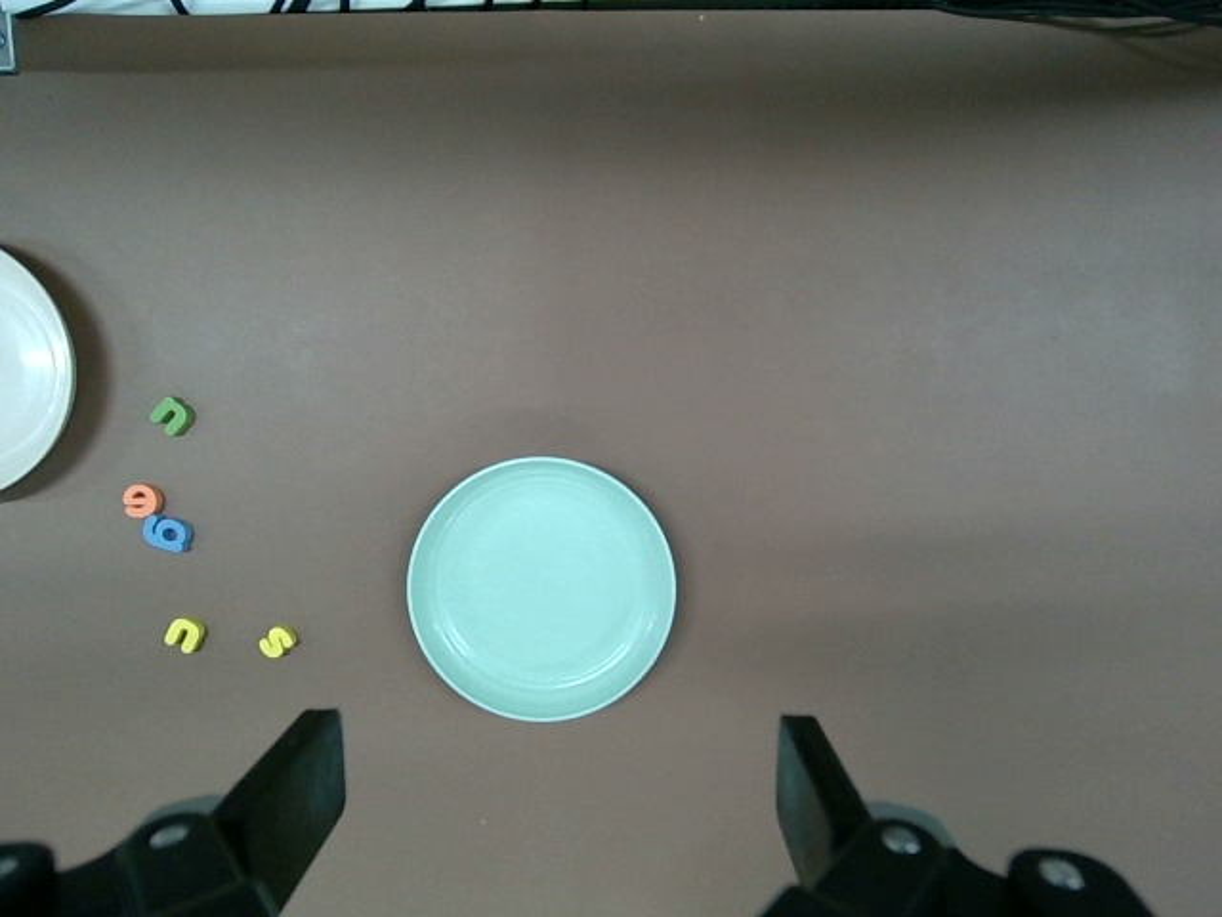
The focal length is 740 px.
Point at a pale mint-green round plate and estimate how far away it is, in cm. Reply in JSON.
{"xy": [541, 572], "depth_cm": 56.6}
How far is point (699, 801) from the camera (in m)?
0.583
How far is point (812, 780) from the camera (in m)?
0.121
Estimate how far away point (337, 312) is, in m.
0.558
